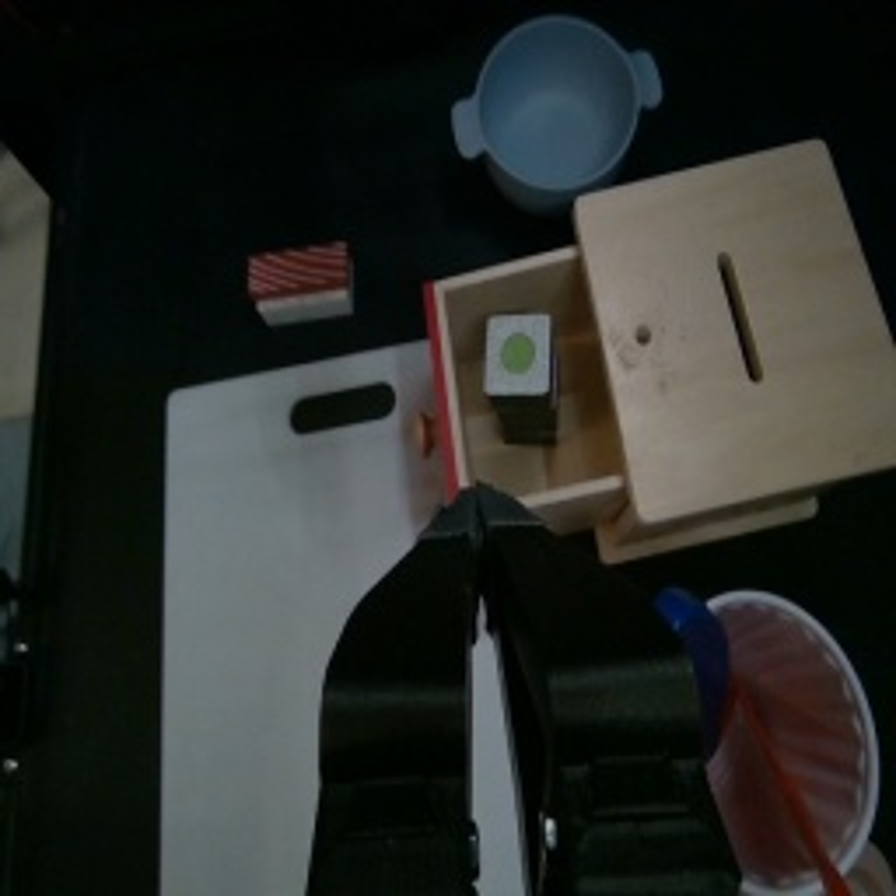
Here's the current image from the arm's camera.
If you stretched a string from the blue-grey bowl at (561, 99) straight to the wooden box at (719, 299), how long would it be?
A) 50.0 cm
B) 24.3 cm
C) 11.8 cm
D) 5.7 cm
B)

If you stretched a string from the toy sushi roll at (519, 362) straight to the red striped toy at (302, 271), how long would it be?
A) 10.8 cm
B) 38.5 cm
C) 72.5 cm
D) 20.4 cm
D)

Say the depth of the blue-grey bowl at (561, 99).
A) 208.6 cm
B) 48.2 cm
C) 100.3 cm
B)

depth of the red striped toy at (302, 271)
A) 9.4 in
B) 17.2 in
B)

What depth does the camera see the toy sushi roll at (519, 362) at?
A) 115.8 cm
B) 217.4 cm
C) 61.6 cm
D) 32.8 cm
D)

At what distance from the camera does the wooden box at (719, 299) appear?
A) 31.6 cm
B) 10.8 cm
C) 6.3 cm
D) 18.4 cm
A)

